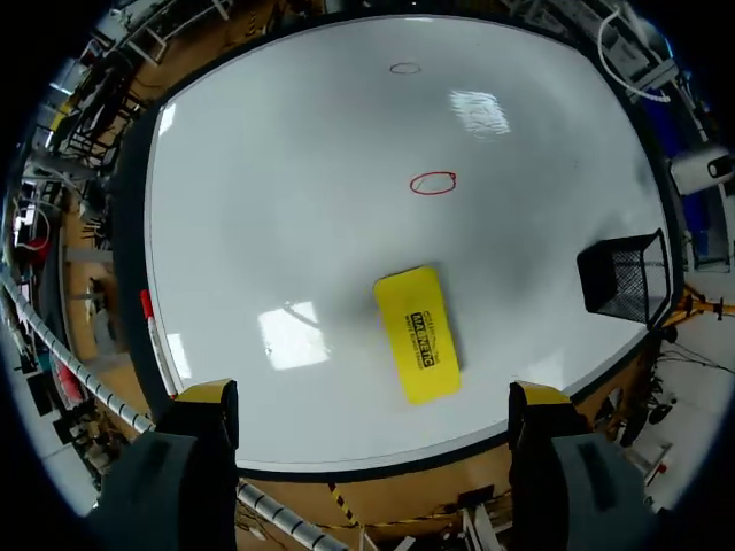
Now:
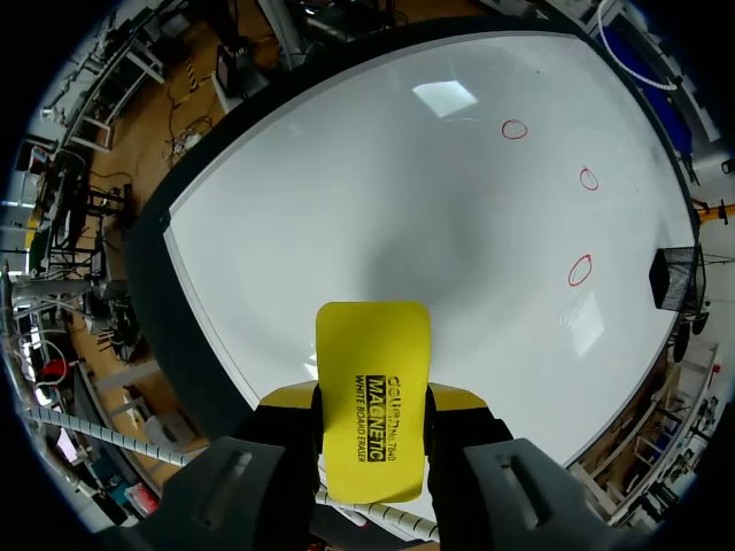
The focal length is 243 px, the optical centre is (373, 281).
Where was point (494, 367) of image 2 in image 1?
[293, 237]
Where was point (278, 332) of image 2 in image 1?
[180, 174]
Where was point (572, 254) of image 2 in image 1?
[424, 163]
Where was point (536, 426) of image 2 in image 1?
[337, 350]
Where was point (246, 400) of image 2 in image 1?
[144, 225]
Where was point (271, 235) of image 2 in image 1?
[206, 117]
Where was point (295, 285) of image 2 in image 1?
[202, 145]
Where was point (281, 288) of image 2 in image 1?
[195, 147]
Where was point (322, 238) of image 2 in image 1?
[228, 119]
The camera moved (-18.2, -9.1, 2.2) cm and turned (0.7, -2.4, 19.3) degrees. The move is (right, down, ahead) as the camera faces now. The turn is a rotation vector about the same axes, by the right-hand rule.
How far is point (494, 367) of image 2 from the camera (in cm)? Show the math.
In image 1: (293, 237)
Lens distortion: too large to triangulate
Estimated depth ≈ 19.0 cm
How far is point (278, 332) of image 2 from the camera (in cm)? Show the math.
In image 1: (180, 174)
Lens distortion: too large to triangulate
Estimated depth ≈ 20.0 cm
